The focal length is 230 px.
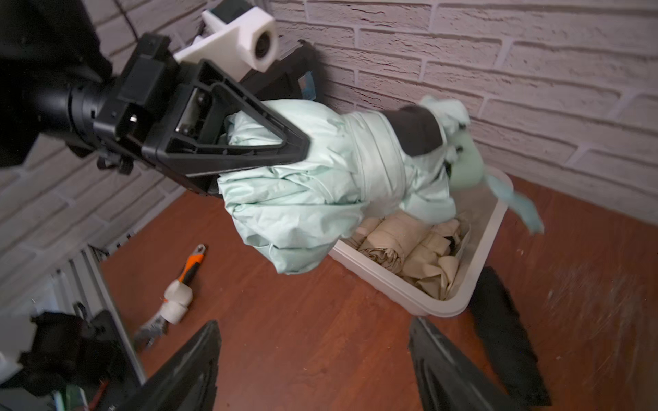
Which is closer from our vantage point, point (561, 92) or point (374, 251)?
point (374, 251)

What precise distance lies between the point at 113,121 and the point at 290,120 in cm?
10.5

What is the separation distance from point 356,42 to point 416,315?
21.11 inches

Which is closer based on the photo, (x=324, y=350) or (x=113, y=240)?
(x=324, y=350)

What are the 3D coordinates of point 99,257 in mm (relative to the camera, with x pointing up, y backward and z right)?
(-135, -602, -569)

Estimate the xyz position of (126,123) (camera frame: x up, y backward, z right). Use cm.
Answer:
(4.4, -13.7, -11.3)

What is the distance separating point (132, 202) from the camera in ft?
2.082

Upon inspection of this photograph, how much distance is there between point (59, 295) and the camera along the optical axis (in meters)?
0.547

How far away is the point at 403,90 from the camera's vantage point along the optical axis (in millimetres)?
534

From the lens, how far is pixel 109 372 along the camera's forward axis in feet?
1.302

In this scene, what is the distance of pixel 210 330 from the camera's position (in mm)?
87

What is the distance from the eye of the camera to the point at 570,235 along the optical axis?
380mm

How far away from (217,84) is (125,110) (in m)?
0.056

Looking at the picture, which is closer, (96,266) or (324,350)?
(324,350)

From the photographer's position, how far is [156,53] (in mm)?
154

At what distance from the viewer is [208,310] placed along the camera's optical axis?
0.447 m

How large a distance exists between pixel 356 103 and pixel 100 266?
76.7 centimetres

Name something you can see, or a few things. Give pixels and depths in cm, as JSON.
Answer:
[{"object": "storage box", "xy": [391, 287], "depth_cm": 26.7}, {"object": "umbrella", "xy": [320, 171], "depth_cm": 15.8}]
